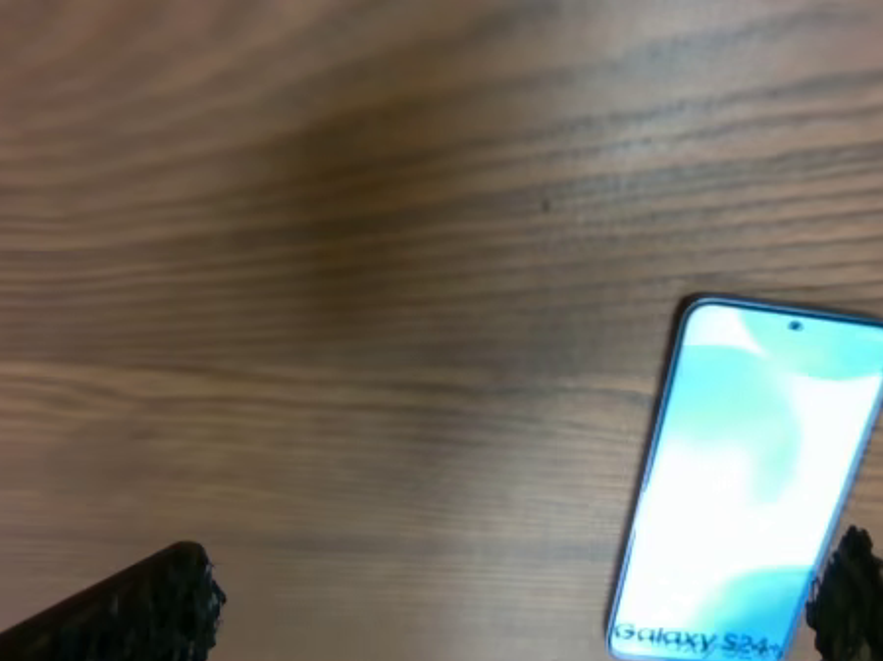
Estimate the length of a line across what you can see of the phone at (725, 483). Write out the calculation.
True span ≈ 7.6 cm
Edge pixels: (646, 465), (839, 510)
Span in pixels = sqrt((839 - 646)^2 + (510 - 465)^2) = 198 px
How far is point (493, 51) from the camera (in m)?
0.189
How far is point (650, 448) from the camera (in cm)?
23.8
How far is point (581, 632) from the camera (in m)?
0.271
